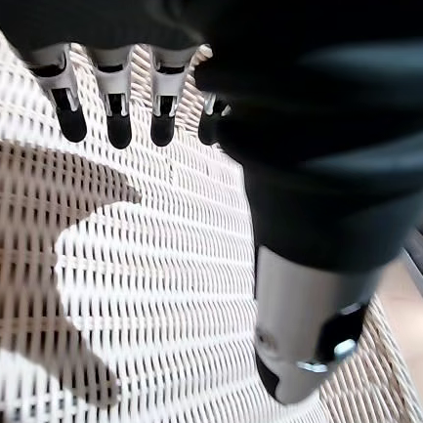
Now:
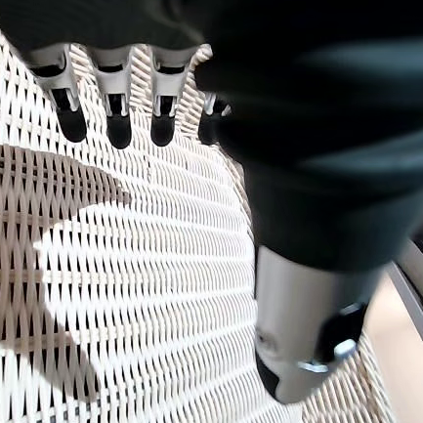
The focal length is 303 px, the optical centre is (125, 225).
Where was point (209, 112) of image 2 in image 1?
on the gripper
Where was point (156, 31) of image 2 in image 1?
on the gripper
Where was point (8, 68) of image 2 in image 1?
hidden
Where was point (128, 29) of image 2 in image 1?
on the gripper
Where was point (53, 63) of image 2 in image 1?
on the gripper
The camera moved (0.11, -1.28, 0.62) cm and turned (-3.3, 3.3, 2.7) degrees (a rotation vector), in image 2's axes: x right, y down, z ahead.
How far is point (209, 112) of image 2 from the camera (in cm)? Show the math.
In image 1: it moves with the camera, so can't triangulate
Depth by eye ≈ 15.3 cm
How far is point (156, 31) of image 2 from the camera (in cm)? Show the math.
In image 1: it moves with the camera, so can't triangulate
Depth by eye ≈ 7.2 cm
